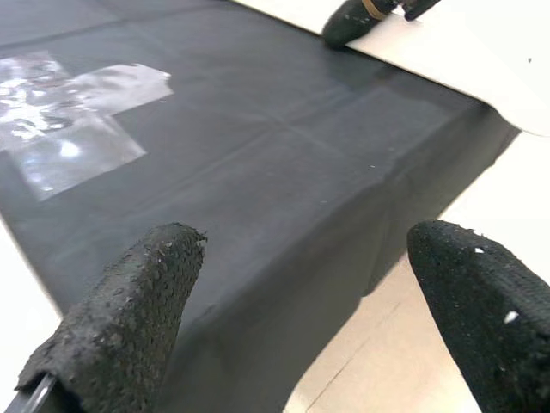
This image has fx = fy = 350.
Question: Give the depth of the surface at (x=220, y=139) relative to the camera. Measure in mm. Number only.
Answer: 257

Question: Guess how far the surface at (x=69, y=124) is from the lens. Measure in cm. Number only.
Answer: 25.7

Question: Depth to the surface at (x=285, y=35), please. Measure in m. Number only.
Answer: 0.384

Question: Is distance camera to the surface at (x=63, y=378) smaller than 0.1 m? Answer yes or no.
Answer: Yes

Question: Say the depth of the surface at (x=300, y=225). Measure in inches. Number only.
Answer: 8.4

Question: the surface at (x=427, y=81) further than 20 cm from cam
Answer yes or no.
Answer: Yes

